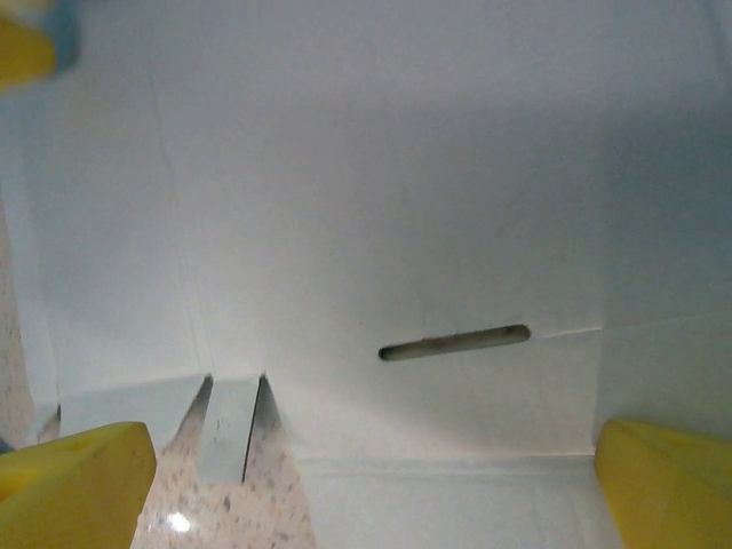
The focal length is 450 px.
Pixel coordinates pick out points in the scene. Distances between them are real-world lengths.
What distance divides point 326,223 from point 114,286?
123 mm

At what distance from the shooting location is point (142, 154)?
183 millimetres

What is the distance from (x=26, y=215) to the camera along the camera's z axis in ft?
0.815

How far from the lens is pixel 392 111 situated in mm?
118

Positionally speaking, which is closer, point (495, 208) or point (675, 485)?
point (675, 485)

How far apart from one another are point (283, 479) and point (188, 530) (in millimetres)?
64

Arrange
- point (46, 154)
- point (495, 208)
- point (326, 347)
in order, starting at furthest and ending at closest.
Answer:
point (46, 154)
point (326, 347)
point (495, 208)

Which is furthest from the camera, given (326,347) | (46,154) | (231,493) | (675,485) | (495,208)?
(46,154)

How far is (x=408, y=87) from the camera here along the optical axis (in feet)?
0.379

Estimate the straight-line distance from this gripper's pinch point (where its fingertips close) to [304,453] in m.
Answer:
0.057

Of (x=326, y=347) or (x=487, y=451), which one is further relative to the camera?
(x=326, y=347)

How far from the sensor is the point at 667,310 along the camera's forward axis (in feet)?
0.288

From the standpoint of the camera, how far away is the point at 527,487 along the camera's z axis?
104 millimetres

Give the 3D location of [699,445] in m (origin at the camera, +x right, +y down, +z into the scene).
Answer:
(0.057, 0.029, 0.077)

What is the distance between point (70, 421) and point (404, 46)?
0.232 m

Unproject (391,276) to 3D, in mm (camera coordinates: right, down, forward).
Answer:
(6, -1, 121)

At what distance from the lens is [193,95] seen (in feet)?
0.534

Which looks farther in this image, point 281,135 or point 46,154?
point 46,154

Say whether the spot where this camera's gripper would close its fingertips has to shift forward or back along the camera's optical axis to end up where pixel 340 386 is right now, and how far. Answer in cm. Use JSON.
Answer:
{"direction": "forward", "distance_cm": 4.0}

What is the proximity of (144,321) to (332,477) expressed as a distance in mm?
107

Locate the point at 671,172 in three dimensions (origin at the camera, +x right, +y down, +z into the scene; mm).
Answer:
(59, -21, 87)

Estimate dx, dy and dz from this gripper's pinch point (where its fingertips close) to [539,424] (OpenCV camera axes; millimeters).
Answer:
(38, -1, 8)

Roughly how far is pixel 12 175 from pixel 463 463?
0.294m

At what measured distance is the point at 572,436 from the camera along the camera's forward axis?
9.7 cm

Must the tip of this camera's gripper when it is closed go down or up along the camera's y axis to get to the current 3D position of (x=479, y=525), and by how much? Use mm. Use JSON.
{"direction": "down", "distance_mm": 27}

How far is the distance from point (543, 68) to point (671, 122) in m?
0.029

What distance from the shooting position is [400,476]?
123 millimetres
